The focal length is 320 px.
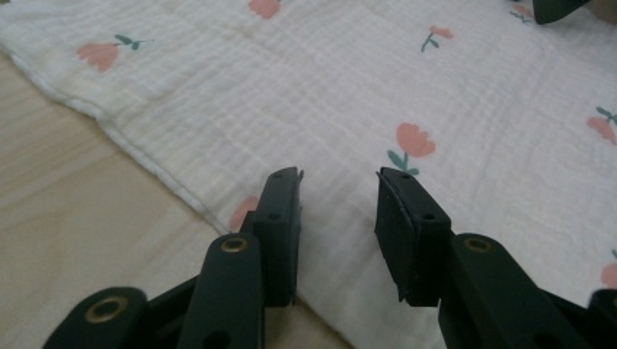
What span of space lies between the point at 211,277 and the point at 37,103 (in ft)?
0.375

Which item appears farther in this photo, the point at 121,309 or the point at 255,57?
the point at 255,57

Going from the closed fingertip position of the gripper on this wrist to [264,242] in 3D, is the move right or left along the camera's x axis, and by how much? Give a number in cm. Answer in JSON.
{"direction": "left", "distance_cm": 2.0}

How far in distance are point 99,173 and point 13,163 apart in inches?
1.10

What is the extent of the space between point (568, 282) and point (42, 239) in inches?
6.63

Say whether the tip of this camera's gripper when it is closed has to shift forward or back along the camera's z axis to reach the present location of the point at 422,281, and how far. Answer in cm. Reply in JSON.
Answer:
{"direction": "back", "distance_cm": 4.1}

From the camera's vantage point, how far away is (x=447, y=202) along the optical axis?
0.370 feet

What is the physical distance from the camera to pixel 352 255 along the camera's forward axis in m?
0.111

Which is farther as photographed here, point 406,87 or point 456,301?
point 406,87

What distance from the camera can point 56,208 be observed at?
0.103 metres

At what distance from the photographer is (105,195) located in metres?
0.108

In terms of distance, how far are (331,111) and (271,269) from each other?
0.087 m

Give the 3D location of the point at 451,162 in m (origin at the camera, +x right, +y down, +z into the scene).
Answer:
(0.058, -0.005, 0.127)

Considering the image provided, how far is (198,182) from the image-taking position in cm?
11.6

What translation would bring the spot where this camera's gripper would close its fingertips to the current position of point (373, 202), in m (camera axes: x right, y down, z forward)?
(0.014, 0.003, 0.003)

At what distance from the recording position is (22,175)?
0.106m

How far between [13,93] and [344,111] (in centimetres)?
13.1

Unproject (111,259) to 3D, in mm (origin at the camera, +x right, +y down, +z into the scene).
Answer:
(-62, 27, 99)

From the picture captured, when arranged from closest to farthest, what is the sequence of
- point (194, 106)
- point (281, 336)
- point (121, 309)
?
point (121, 309) < point (281, 336) < point (194, 106)

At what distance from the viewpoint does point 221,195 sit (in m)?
0.114

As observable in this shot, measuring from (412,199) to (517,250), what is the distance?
0.056m

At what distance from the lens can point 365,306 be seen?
103 millimetres

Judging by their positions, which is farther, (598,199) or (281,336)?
(598,199)

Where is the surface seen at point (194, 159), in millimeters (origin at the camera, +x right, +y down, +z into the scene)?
(-43, -6, 120)

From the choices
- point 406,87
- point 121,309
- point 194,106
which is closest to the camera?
point 121,309

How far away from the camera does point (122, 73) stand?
13.4cm

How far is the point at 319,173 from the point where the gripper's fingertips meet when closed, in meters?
0.014
